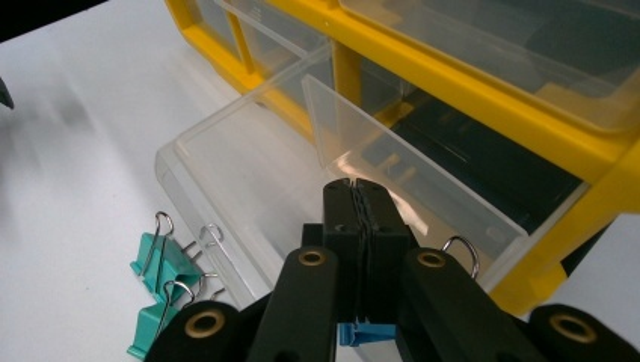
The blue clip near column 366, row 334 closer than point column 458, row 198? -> Yep
